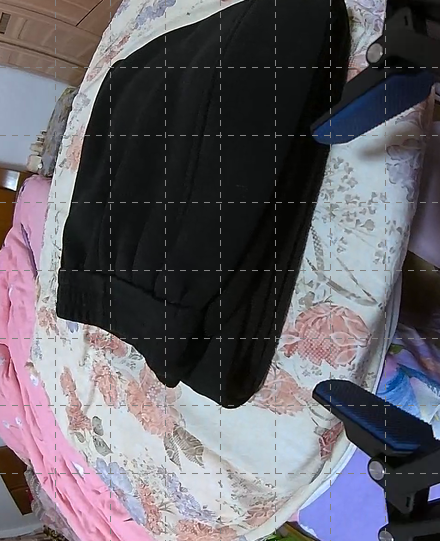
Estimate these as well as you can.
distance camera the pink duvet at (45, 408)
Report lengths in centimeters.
68.5
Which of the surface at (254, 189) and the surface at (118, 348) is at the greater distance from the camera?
surface at (118, 348)
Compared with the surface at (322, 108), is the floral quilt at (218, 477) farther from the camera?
Yep.
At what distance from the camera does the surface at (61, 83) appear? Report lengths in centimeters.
132.9
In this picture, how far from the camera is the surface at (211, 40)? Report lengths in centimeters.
14.4
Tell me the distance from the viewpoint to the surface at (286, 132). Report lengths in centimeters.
12.7
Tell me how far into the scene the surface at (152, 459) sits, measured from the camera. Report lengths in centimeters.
28.3
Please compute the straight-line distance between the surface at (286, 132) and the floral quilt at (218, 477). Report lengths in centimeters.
28.2
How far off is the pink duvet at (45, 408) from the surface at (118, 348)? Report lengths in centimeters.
64.8
